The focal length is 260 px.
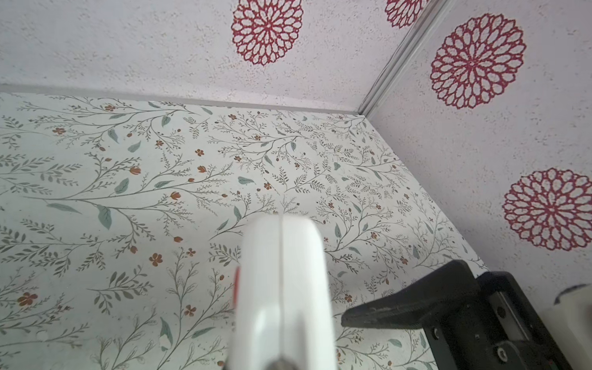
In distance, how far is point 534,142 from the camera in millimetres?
632

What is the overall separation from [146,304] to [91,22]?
44.0 centimetres

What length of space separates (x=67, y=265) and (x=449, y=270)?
0.389 metres

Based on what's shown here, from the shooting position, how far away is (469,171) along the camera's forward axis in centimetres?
73.7

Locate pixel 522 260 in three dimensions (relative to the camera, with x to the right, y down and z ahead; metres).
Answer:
(0.548, 0.172, 0.664)

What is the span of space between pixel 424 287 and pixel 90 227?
0.388m

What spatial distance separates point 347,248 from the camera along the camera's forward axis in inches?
19.87

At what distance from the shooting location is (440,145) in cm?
79.2

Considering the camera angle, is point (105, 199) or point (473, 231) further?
point (473, 231)

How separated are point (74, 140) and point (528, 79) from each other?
920 mm

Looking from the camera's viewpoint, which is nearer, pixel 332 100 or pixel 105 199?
pixel 105 199

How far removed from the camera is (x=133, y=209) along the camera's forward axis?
371 mm

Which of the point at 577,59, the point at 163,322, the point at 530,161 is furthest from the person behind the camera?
the point at 530,161

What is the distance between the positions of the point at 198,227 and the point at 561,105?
0.774 meters

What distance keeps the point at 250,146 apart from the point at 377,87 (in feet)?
1.814

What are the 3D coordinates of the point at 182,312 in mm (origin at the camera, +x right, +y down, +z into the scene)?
(-143, 150, 319)

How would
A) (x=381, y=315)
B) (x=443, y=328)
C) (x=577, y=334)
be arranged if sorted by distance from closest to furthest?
(x=577, y=334) → (x=381, y=315) → (x=443, y=328)

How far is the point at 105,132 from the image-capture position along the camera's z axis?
1.411 ft

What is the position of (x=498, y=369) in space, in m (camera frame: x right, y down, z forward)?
(0.108, 0.092, 0.144)

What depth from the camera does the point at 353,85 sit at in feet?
2.835

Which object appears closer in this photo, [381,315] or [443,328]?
[381,315]

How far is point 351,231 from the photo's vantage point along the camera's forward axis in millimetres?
538

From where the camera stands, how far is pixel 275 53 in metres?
0.647
